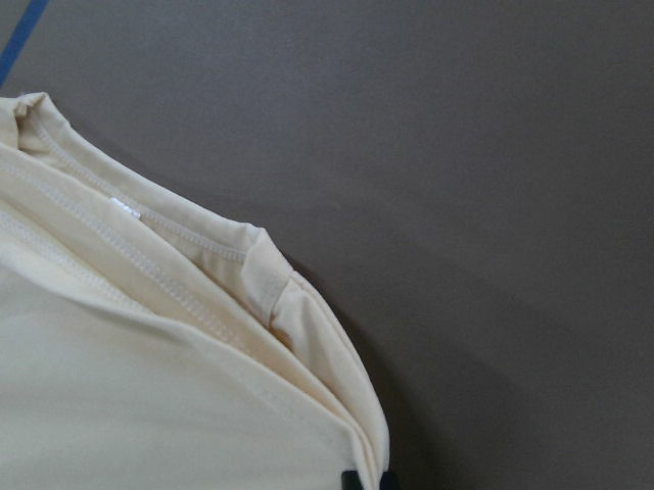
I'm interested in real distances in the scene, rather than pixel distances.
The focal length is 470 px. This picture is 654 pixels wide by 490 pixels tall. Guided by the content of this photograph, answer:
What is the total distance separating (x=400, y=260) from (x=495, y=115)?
0.070 m

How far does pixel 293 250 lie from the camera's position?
0.682 feet

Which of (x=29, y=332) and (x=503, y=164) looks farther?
(x=29, y=332)

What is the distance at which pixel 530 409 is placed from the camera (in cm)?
18.3

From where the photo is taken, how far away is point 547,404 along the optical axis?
0.182m

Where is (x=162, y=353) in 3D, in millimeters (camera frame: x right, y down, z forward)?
(-70, 47, 200)

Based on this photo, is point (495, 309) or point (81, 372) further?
point (81, 372)

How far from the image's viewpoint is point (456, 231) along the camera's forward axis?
193 mm

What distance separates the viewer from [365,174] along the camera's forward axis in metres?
0.202

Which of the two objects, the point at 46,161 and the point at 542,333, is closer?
the point at 542,333

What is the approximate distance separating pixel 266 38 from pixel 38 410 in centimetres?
20.3

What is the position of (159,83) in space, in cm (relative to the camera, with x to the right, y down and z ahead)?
(-8.1, -7.7, 22.7)

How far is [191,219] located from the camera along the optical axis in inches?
8.33

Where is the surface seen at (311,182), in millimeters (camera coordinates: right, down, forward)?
(-8, -27, 207)

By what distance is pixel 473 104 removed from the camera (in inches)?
7.59

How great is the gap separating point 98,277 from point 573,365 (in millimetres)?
202

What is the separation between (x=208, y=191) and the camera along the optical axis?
21.9cm

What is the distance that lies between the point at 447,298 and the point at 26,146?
0.219 meters

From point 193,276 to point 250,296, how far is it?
0.090 ft

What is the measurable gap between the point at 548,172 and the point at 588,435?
10.2 cm

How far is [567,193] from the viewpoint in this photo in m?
0.184
